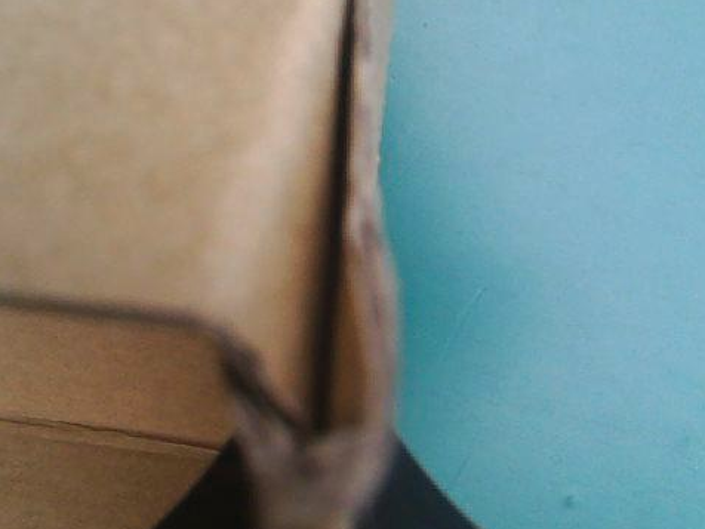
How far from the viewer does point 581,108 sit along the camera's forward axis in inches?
8.25

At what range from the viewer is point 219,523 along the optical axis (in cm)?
7.8

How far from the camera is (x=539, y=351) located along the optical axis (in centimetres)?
21.8

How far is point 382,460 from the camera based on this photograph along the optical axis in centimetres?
9.7

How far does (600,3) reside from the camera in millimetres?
205

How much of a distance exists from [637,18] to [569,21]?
1.8cm

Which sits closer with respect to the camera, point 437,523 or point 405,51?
point 437,523

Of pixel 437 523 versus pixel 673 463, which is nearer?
pixel 437 523

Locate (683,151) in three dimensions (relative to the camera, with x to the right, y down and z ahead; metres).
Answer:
(0.091, -0.031, 0.210)

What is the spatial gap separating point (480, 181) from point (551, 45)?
0.138ft

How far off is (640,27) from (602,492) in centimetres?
13.2

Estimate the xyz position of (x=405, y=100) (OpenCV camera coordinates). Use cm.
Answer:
(1.5, -4.8, 21.2)

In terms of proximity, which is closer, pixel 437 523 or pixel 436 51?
pixel 437 523

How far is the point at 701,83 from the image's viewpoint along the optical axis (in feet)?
0.68

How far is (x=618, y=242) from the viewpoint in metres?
0.21

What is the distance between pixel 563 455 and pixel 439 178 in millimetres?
88

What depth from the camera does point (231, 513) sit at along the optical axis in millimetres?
80

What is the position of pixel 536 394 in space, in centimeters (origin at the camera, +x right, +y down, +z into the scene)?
(5.3, 3.8, 21.9)

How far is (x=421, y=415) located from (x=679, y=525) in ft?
0.26

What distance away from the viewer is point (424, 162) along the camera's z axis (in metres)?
0.21
